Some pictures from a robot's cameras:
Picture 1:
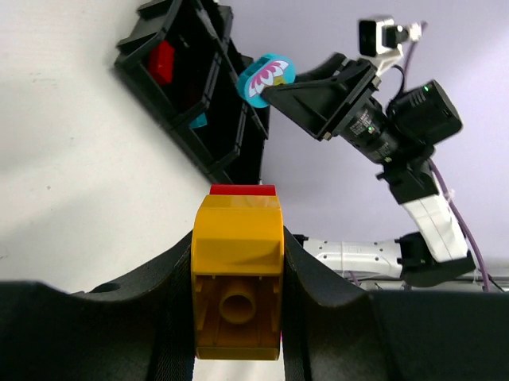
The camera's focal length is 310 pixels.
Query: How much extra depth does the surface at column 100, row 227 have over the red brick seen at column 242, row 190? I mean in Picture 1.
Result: Roughly 8.9 in
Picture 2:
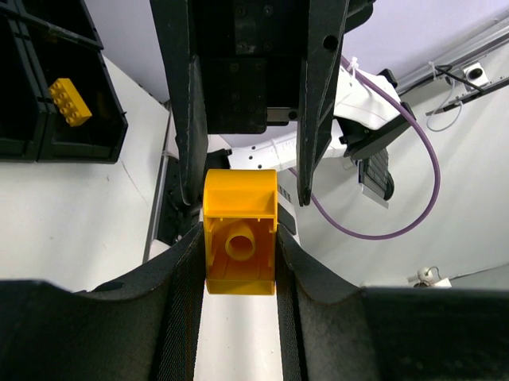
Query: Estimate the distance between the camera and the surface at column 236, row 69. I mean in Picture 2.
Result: Roughly 6.9 in
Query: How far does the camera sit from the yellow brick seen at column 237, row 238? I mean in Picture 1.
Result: Roughly 4.1 in
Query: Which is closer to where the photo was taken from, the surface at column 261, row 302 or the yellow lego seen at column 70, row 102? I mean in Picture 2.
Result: The yellow lego seen at column 70, row 102
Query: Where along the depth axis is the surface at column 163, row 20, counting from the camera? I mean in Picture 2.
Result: Roughly 5.7 in
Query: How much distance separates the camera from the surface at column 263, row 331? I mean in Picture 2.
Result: Roughly 27.3 in
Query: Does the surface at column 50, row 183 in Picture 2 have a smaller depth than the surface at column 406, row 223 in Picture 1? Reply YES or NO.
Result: YES
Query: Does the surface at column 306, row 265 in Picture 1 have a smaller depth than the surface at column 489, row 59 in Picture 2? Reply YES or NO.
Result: YES
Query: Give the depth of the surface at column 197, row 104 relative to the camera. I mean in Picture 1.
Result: Roughly 18.7 in
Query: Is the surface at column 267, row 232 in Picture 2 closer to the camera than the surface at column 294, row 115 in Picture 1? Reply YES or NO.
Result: YES
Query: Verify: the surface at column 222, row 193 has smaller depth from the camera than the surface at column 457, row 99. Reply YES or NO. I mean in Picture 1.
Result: YES
